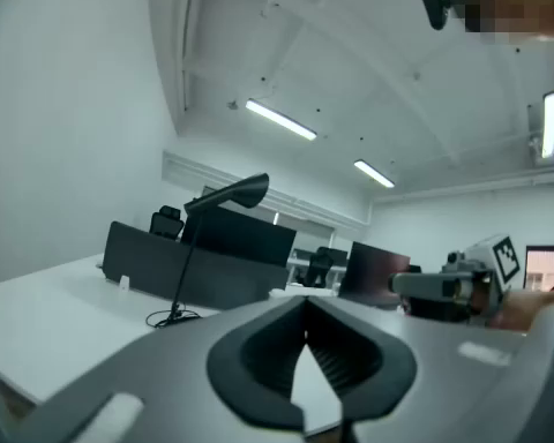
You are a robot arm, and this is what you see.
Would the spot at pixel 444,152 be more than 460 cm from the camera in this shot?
no

